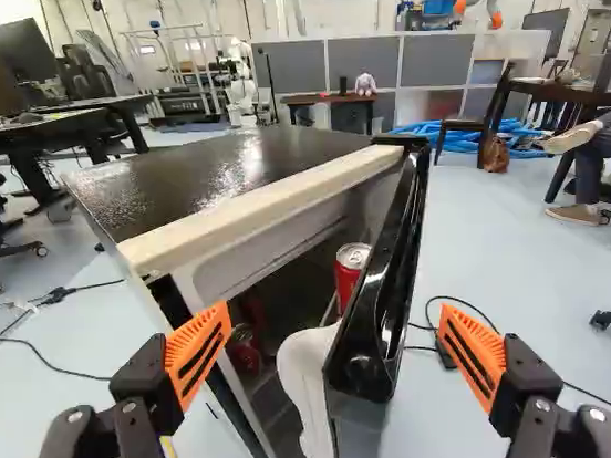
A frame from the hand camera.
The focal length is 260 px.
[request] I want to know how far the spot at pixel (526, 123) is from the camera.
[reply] 3.37 m
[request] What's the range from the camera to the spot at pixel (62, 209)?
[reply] 2.62 m
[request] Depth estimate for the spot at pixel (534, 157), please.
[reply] 2.82 m
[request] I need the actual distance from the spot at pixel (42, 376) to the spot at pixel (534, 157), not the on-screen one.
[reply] 4.27 m
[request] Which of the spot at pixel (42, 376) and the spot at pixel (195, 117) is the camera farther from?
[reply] the spot at pixel (195, 117)
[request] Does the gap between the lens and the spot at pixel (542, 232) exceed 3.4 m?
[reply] no
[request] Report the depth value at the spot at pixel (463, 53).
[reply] 3.14 m
